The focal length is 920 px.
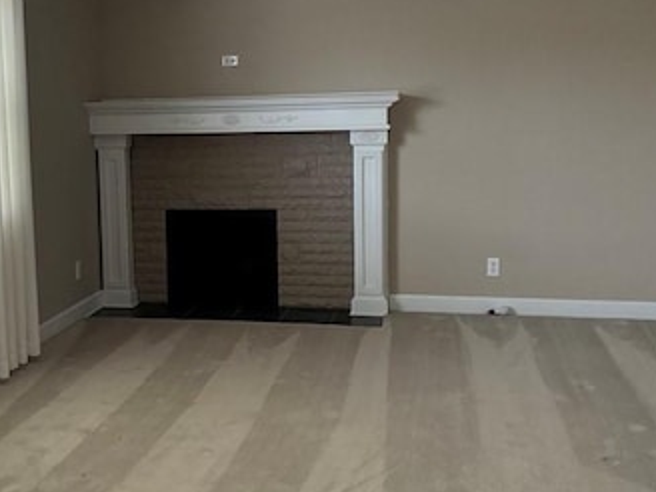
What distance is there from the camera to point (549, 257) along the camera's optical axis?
5853 mm

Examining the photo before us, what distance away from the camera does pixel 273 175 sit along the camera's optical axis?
589cm

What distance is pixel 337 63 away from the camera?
5.81m

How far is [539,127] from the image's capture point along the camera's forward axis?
573 cm

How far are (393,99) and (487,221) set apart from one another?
984 millimetres

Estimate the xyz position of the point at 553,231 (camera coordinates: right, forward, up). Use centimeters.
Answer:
(135, 582, 10)

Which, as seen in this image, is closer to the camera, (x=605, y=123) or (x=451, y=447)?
(x=451, y=447)

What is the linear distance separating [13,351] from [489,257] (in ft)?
9.73

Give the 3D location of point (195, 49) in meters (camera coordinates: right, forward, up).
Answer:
(-0.86, 5.90, 1.29)

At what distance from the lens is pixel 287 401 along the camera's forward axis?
13.8 ft

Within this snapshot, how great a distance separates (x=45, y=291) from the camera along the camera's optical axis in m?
5.17

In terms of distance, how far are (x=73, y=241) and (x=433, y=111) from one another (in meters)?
2.37

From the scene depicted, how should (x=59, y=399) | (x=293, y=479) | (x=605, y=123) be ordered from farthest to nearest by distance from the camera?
1. (x=605, y=123)
2. (x=59, y=399)
3. (x=293, y=479)

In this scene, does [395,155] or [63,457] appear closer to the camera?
[63,457]

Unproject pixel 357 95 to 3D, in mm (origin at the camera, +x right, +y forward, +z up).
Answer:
(168, 5554, 907)

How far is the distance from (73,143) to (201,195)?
2.98 ft

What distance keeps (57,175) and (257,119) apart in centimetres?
128

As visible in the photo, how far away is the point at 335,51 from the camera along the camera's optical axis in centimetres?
580

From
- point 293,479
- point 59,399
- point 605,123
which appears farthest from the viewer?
point 605,123

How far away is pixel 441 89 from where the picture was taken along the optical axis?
5.76m

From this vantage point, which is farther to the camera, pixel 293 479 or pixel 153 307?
pixel 153 307

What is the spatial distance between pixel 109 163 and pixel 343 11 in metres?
1.79

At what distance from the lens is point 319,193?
19.3 feet
